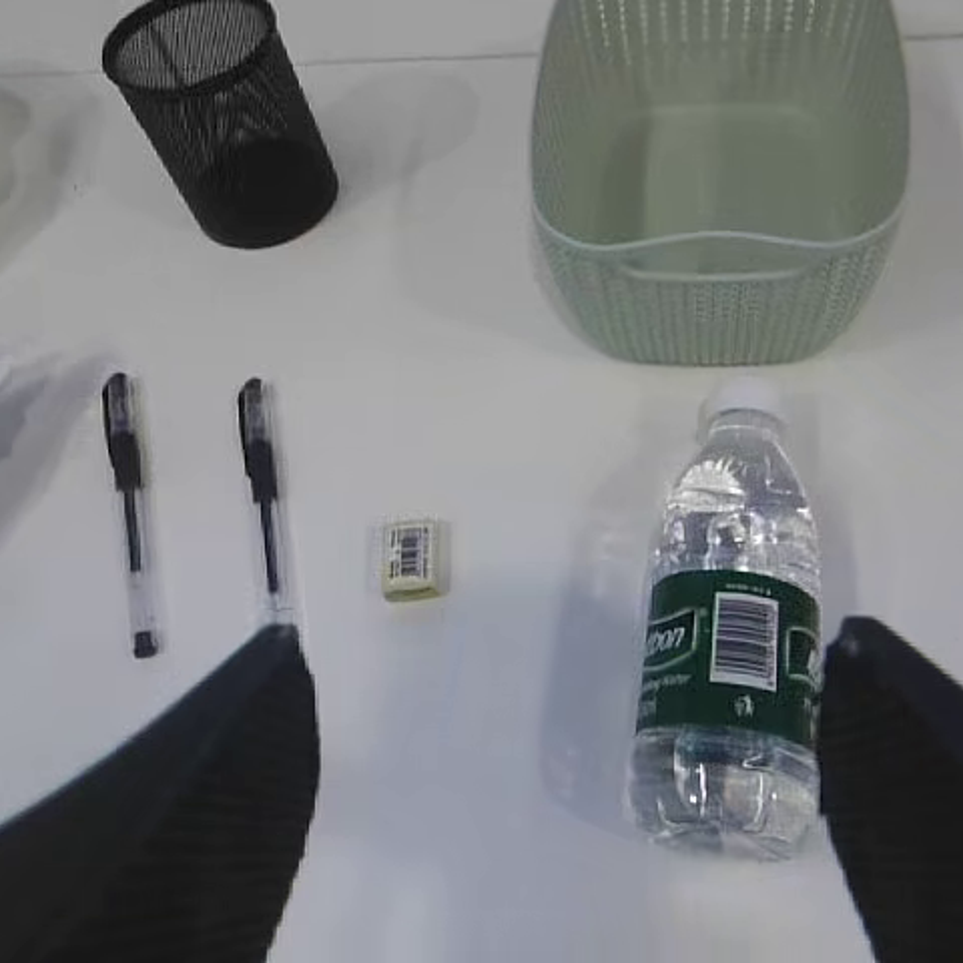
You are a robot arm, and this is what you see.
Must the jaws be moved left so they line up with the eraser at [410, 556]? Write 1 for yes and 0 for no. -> 1
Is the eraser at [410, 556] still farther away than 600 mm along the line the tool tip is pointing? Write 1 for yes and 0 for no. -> 0
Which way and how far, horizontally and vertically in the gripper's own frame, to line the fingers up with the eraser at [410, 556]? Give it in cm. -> Left 5.7 cm, then down 13.5 cm.
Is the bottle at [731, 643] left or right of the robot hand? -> Right.
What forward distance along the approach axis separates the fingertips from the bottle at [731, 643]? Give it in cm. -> 16.3 cm.
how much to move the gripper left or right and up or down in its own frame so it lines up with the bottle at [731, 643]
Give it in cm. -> Right 5.8 cm, then down 11.8 cm.
